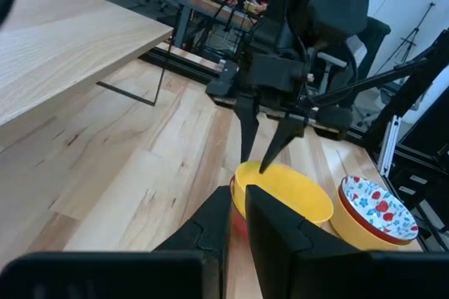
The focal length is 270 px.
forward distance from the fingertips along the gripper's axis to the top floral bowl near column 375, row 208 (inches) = 11.2
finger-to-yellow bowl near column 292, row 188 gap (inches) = 10.2
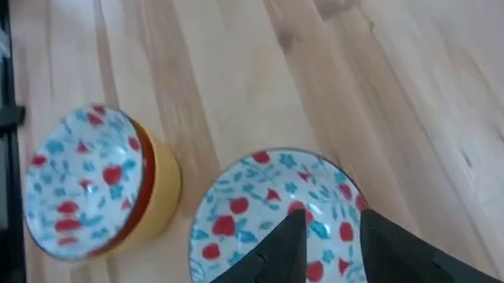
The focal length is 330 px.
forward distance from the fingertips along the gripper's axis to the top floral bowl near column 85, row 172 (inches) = 6.9
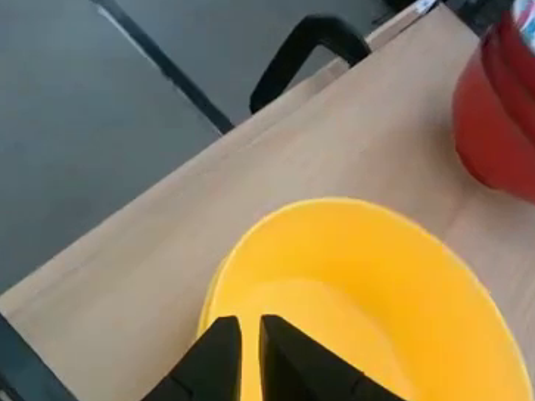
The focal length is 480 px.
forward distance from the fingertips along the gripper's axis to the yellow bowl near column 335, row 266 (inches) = 3.5
